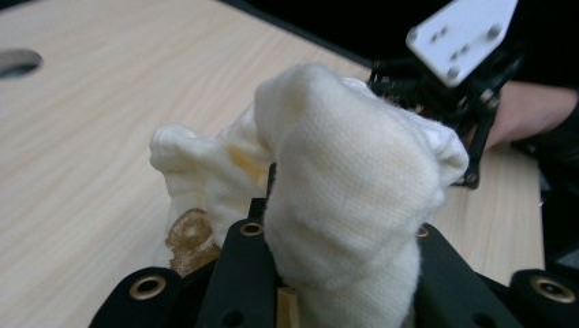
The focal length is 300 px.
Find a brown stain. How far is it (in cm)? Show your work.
Position in the image: (191, 245)
Opposite edges: (171, 248), (210, 233)
Size in the image = √((210 - 171)² + (248 - 233)²) = 42 px
Physical size ≈ 2.1 cm
Distance = focal length · physical size / size in the image = 300 · 2.1 / 42 = 15.0 cm
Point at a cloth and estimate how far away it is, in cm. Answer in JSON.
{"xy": [370, 160], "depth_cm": 4.9}
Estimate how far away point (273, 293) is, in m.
0.06
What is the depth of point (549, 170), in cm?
33.1
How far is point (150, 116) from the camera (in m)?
0.28
